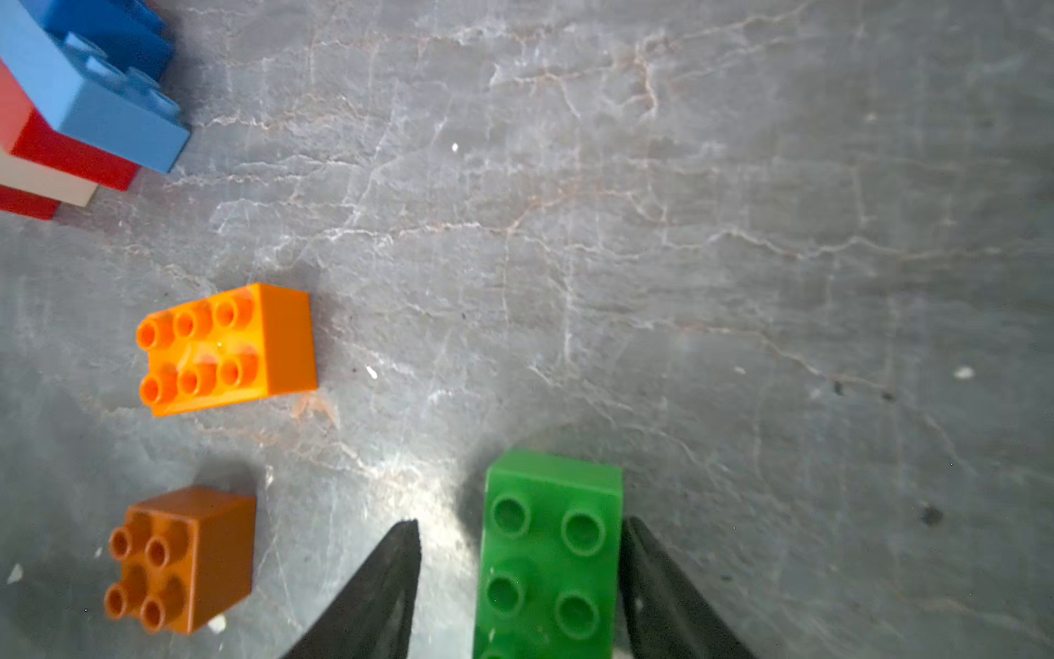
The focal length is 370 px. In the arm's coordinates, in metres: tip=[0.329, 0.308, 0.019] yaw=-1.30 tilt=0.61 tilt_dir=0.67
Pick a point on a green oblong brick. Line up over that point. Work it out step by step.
Green oblong brick: pixel (550, 547)
Going straight down, the gripper lands at: (519, 539)
Gap right in the picture ≈ 0.011 m
Gap up in the picture ≈ 0.004 m
Picture right, in the arm's axes = (cos(yaw), sin(yaw)) = (cos(-1.30), sin(-1.30)) = (0.267, -0.964)
Picture up, in the arm's axes = (-sin(yaw), cos(yaw)) = (0.964, 0.267)
Move = gap right × picture right + gap up × picture up = 0.011 × (0.267, -0.964) + 0.004 × (0.964, 0.267) = (0.007, -0.010) m
Target = tip + move = (0.329, 0.308) + (0.007, -0.010) = (0.336, 0.298) m
Length of the move = √(0.007² + (-0.010)²) = 0.012 m
Lined up before the move (within 0.02 m)? 0.012 < 0.02, so yes
